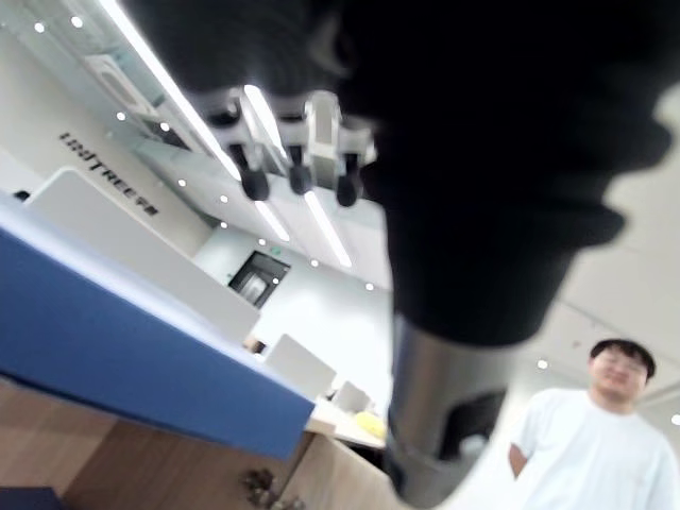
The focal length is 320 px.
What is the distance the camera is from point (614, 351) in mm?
884

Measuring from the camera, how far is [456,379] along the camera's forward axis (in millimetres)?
66

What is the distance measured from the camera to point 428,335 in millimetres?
62

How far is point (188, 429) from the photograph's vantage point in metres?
0.11

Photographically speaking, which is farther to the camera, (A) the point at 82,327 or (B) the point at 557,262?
(A) the point at 82,327

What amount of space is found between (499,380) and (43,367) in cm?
10.4

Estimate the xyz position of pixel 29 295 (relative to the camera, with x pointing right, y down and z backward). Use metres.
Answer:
(-0.073, 0.008, -0.073)

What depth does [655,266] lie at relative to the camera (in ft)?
5.18

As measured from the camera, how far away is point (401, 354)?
0.234ft

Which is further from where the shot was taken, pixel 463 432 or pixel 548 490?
pixel 548 490

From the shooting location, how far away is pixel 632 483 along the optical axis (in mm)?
814

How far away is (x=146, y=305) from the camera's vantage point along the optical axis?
0.10 m

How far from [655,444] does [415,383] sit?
121.2cm

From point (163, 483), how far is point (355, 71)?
26.95 inches

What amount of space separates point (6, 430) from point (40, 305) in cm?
54.1

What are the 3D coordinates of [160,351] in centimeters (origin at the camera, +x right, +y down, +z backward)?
(-5.8, 2.8, -10.0)

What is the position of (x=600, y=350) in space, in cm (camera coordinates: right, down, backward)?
(70.7, 25.0, -90.2)

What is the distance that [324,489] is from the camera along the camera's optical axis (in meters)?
0.48

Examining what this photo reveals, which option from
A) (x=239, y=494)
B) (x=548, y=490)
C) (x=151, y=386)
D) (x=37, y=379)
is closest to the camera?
(x=37, y=379)

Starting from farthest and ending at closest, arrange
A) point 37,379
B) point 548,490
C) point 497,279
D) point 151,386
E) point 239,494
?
point 548,490
point 239,494
point 151,386
point 37,379
point 497,279

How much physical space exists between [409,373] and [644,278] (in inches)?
86.88

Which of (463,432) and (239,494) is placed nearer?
(463,432)

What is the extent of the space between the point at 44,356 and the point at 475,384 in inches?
3.88
